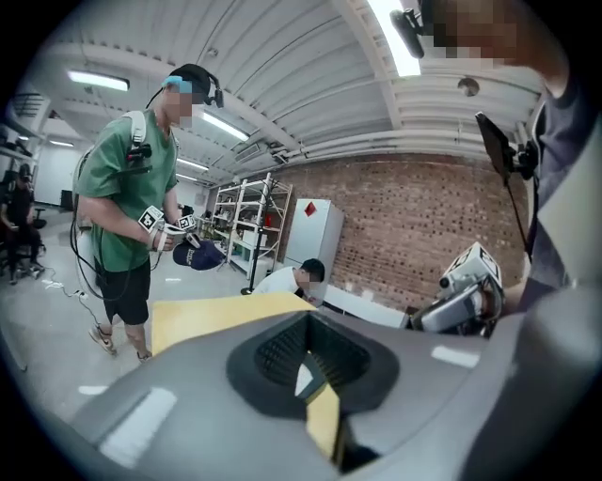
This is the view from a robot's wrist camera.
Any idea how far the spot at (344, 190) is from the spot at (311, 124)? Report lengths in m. Just about 1.314 m.
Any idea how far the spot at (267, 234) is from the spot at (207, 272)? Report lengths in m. Just about 1.497 m.
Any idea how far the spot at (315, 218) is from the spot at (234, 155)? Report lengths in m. Just about 3.631 m.
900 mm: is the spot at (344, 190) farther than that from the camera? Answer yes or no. yes
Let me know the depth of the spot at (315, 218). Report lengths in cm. Approximately 176.1 cm.
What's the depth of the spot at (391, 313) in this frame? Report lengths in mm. Around 1590 mm.
